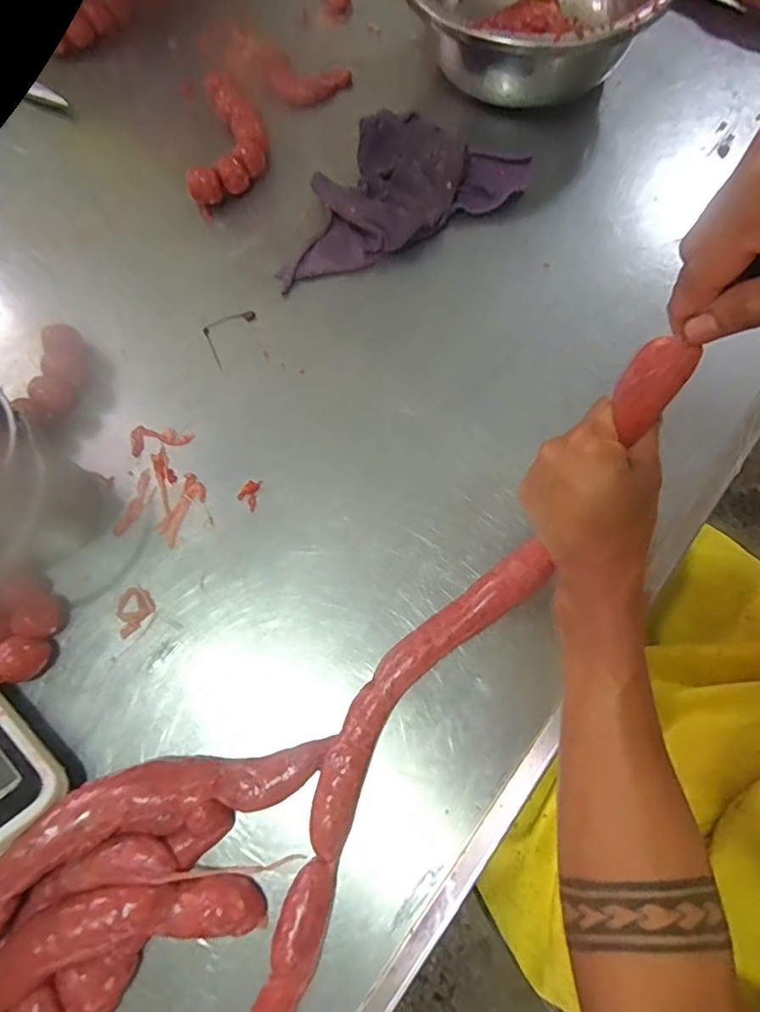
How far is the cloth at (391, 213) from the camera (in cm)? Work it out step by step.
Endpoints: (280, 274), (532, 159)
True size ≈ 29.9 cm
Apparent size = √((532 - 280)² + (274 - 159)²) = 277 px
Focal length ≈ 540 px
Distance = focal length · true size / apparent size = 540 · 29.9 / 277 = 58.3 cm
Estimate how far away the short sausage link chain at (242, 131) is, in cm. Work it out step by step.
Endpoints: (231, 78), (205, 215)
True size ≈ 16.1 cm
Apparent size = √((231 - 205)² + (215 - 78)²) = 139 px
Distance = focal length · true size / apparent size = 540 · 16.1 / 139 = 62.5 cm
